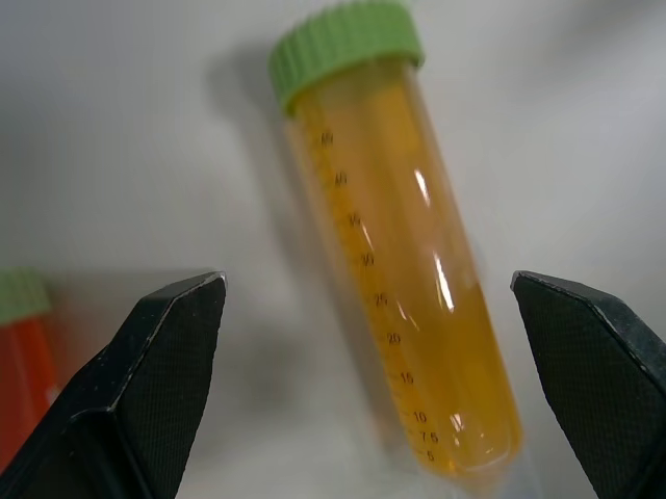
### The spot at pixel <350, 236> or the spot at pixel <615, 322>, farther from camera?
the spot at pixel <350, 236>

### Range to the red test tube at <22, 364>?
about 95 mm

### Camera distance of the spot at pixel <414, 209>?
about 91 mm

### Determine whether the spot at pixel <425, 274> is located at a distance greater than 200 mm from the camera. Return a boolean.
false

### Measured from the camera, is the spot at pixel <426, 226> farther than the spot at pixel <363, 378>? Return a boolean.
false

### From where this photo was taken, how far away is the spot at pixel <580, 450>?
about 74 mm

